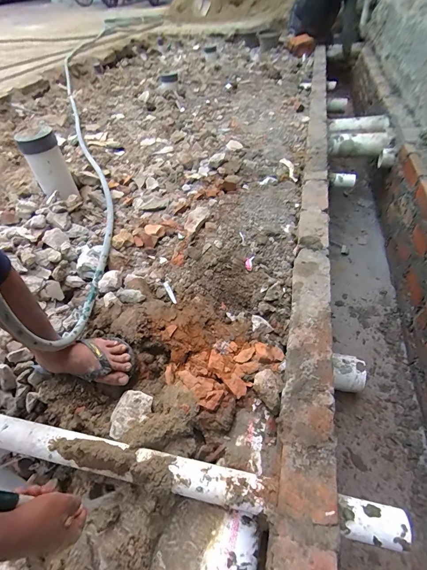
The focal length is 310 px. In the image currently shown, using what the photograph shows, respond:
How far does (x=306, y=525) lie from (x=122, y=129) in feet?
6.085

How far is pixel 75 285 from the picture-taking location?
914 mm

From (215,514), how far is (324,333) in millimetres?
427

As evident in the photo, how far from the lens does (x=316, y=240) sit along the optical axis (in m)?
0.942

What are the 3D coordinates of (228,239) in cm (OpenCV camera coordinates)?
(4.8, -14.9, 100.1)

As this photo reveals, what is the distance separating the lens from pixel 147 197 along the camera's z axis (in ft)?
3.997

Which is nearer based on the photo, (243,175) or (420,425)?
(420,425)

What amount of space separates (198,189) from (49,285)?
652 mm

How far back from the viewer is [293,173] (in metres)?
1.326

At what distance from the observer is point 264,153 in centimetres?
142.3

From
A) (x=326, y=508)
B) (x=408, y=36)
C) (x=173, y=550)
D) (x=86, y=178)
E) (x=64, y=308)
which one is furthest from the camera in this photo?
(x=408, y=36)

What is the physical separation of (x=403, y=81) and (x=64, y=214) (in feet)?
5.713

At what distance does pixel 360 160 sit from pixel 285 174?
95.7 centimetres

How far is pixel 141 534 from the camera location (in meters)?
0.520

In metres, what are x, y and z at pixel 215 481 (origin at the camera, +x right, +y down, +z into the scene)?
(0.003, 0.347, 0.542)

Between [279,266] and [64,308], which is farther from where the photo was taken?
[279,266]

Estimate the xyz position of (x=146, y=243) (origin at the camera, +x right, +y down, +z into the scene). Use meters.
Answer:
(-0.226, -0.139, 1.028)

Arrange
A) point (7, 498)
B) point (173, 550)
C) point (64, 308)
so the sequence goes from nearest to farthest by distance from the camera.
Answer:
1. point (7, 498)
2. point (173, 550)
3. point (64, 308)

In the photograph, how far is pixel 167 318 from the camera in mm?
789

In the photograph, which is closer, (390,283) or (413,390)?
(413,390)

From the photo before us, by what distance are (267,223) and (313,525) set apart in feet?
2.748

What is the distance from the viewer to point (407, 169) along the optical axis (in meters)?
1.275

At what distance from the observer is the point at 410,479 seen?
2.844 feet
